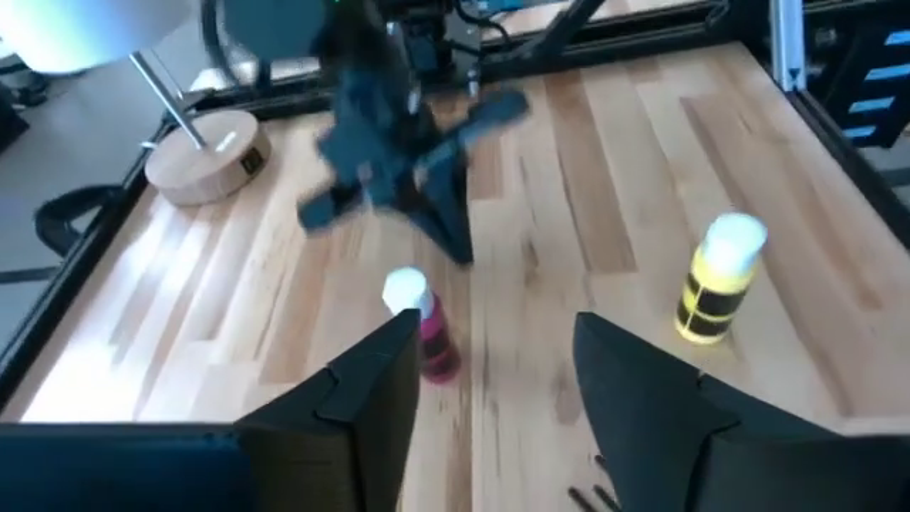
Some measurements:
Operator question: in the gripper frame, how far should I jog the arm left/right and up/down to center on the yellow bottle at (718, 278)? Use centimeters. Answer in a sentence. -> The in-plane displacement from the gripper axis to the yellow bottle at (718, 278) amounts to 13.7 centimeters to the right and 4.3 centimeters down.
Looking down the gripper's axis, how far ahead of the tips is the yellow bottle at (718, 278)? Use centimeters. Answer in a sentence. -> The approach-axis offset between the TCP and the yellow bottle at (718, 278) is 14.4 centimeters.
